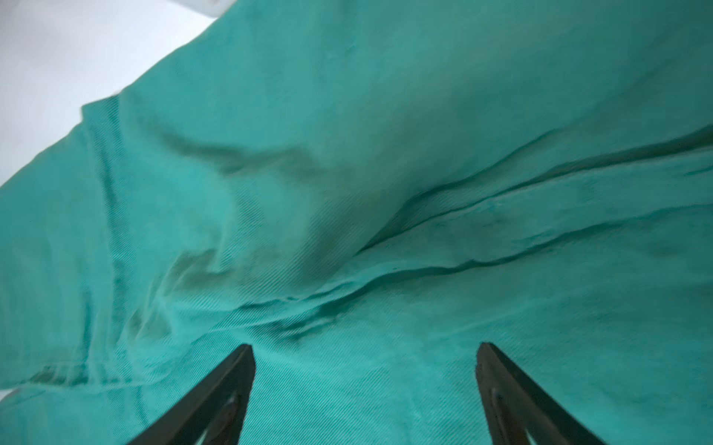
Q: The spot at (438, 72) is how far from the camera? Round it.
A: 5 inches
Q: Camera distance of the spot at (533, 47)? Round it.
A: 5 inches
Q: Along the viewing direction, how far away is the spot at (346, 260)? Round it.
A: 5 inches
Q: Estimate how far the spot at (438, 72) lies from the spot at (361, 368) in the physical scene. Round it.
A: 6 inches
Q: Need depth of the spot at (279, 155) from the camera. Round it.
A: 7 inches
Q: How much distance separates the camera from the spot at (66, 136)? Round it.
A: 9 inches
Q: What's the depth to the spot at (362, 260)? Round it.
A: 6 inches
